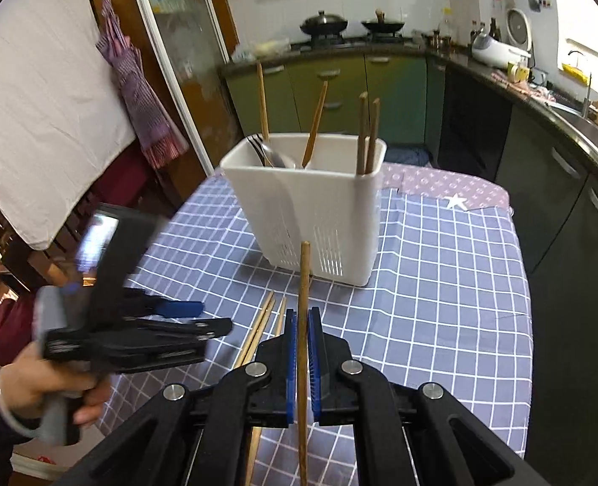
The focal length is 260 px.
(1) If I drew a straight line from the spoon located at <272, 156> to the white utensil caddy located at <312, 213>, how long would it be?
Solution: 3.3 in
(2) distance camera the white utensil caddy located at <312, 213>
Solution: Estimated at 8.9 in.
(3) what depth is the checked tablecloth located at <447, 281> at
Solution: Somewhere near 10.9 in.
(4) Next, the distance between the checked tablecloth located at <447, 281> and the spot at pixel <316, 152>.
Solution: It's about 8.4 in.
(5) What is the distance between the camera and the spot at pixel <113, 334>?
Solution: The camera is 4.9 in from the spot at pixel <113, 334>.
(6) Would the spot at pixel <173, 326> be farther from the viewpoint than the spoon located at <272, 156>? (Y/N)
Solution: N.
